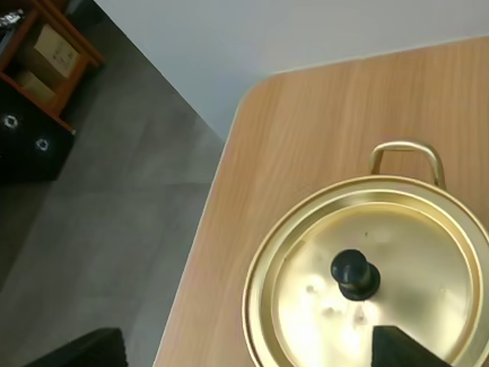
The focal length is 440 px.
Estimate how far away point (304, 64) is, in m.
0.516
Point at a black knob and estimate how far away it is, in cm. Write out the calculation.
Pixel: (357, 277)
Endpoints: (340, 288), (368, 262)
Apparent span = sqrt((368 - 340)^2 + (288 - 262)^2) = 38 px
Real span ≈ 2.3 cm
Depth = focal length * real span / apparent span = 440 * 2.3 / 38 = 26.6 cm
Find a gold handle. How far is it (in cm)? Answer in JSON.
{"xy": [396, 145], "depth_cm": 30.1}
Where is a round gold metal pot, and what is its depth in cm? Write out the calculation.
Pixel: (380, 248)
Endpoints: (254, 359), (483, 227)
Apparent span = sqrt((483 - 254)^2 + (359 - 227)^2) = 264 px
Real span ≈ 16.6 cm
Depth = focal length * real span / apparent span = 440 * 16.6 / 264 = 27.7 cm
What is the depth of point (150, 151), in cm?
174.8
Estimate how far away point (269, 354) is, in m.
0.277
